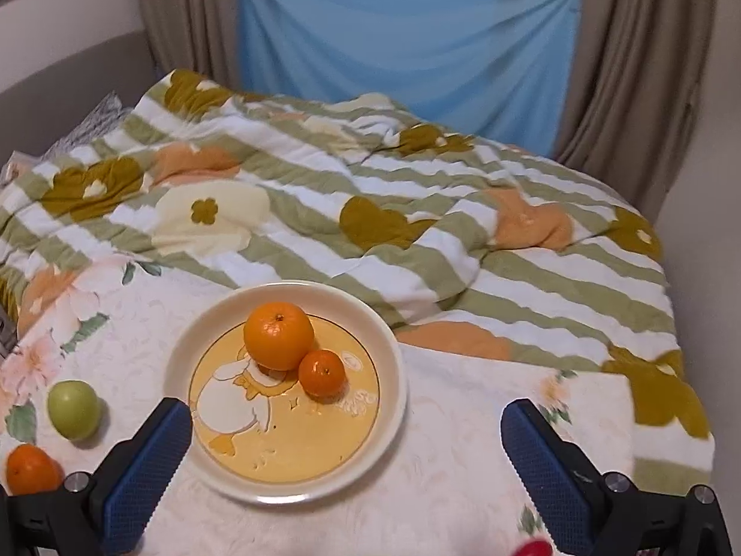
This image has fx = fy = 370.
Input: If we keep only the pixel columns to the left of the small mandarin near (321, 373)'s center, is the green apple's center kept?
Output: Yes.
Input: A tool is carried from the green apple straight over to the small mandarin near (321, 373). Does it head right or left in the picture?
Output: Right.
